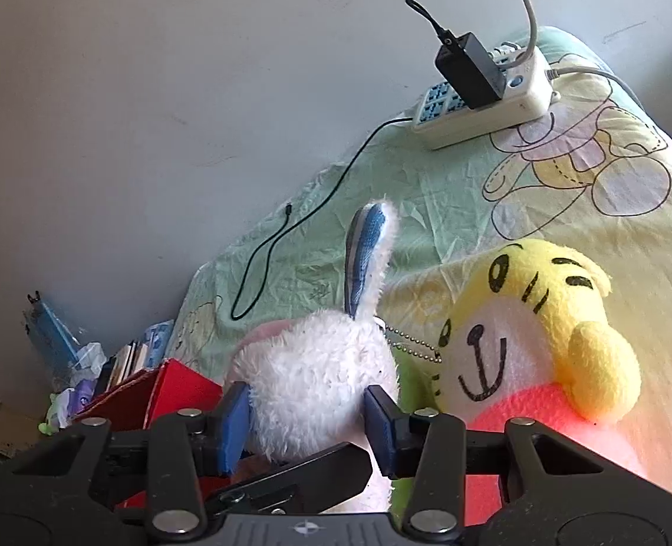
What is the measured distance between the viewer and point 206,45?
534mm

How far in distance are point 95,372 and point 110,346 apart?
0.103 m

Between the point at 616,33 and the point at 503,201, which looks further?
the point at 616,33

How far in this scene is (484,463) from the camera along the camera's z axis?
8.8cm

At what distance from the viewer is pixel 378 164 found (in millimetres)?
561

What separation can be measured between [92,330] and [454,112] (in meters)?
1.056

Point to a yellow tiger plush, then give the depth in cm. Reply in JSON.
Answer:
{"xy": [532, 351], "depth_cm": 17.7}

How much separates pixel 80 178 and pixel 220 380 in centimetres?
48.2

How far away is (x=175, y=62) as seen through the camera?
552 mm

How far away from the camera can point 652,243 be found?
0.232 meters

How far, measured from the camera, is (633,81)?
1.654 ft

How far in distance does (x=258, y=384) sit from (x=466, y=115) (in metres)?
0.379

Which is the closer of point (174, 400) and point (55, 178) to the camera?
point (174, 400)

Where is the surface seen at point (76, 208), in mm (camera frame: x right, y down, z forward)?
(-510, -132, 758)

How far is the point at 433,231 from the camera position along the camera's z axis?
40.7 cm

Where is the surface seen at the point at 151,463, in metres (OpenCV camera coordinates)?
(-0.033, 0.035, 0.070)

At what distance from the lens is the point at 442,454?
7.8cm

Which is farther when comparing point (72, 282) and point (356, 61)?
point (72, 282)
